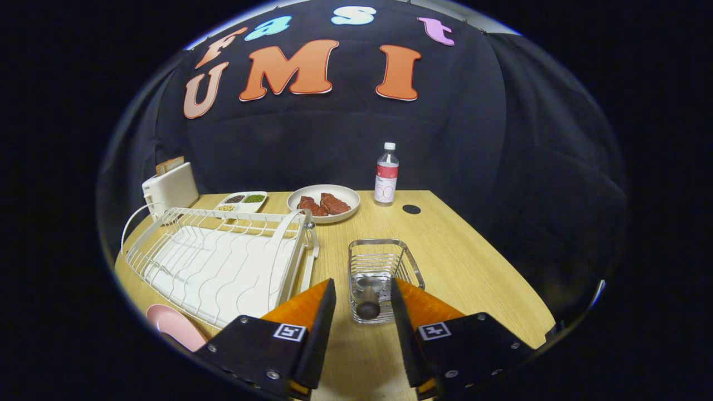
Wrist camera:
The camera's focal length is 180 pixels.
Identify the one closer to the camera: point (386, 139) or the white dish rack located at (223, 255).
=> The white dish rack located at (223, 255)
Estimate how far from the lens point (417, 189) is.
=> 27.3 inches
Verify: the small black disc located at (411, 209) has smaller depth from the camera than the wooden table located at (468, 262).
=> No
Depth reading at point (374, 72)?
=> 17.5 inches
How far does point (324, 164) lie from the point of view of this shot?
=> 23.7 inches
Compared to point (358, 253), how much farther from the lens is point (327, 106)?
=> 7.2 inches
